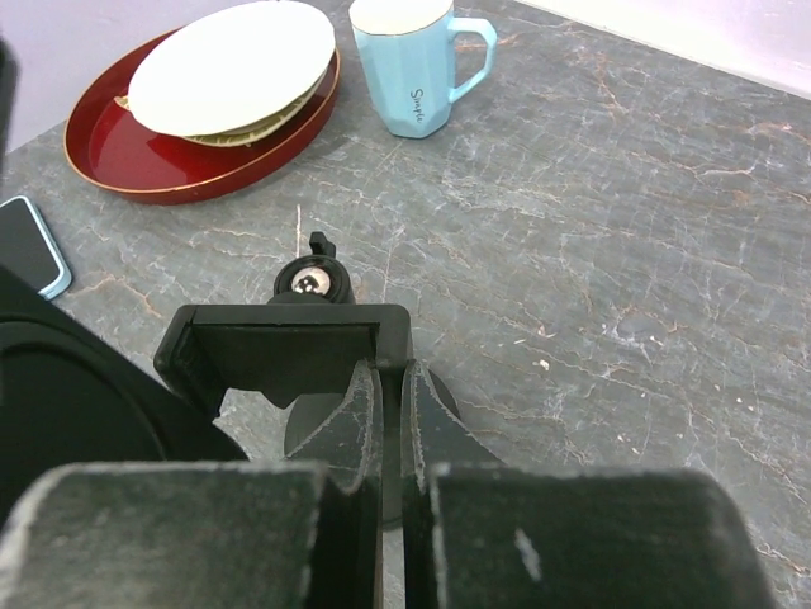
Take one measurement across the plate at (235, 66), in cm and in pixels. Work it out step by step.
True size ≈ 20.4 cm
Edges: (133, 112), (331, 24)
Apparent size = √((331 - 133)² + (112 - 24)²) = 217 px
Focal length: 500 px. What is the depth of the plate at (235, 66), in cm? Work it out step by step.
Depth = focal length × true size / apparent size = 500 × 20.4 / 217 = 47.0 cm
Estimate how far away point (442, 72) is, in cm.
41.3
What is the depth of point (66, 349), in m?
0.108
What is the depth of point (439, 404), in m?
0.109
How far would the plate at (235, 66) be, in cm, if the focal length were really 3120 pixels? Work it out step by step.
Depth = focal length × true size / apparent size = 3120 × 20.4 / 217 = 293.3 cm
